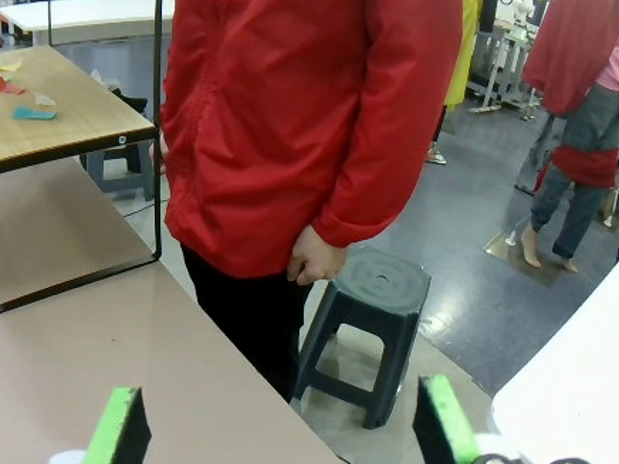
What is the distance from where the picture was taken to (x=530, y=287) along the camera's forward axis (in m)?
2.162

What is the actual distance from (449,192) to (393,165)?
7.774 ft

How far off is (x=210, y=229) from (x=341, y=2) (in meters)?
0.344

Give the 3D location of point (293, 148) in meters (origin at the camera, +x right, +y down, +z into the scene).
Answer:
(-0.018, -0.098, 0.595)

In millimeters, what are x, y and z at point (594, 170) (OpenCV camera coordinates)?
(1273, -276, 2028)

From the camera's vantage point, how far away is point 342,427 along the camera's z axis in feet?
4.497

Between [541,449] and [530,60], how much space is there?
6.666ft

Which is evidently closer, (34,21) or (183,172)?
(183,172)

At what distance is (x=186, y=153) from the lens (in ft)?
2.353

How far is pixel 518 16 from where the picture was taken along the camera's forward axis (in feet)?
13.395

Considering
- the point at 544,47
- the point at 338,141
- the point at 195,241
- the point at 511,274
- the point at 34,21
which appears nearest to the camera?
the point at 338,141

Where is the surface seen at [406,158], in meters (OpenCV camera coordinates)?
(0.109, -0.082, 0.558)

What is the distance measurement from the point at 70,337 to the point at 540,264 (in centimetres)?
230.7

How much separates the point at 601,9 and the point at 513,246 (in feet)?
4.008

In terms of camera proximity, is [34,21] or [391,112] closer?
[391,112]

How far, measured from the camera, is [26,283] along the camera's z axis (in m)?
0.487

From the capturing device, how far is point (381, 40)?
1.681 ft

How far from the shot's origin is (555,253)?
2.359m

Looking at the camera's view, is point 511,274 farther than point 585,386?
Yes

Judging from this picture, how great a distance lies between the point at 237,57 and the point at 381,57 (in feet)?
0.538

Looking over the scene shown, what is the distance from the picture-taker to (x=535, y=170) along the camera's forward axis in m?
2.953

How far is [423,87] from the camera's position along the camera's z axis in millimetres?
520

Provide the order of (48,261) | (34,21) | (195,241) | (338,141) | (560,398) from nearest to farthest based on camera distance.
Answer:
(560,398) < (48,261) < (338,141) < (195,241) < (34,21)
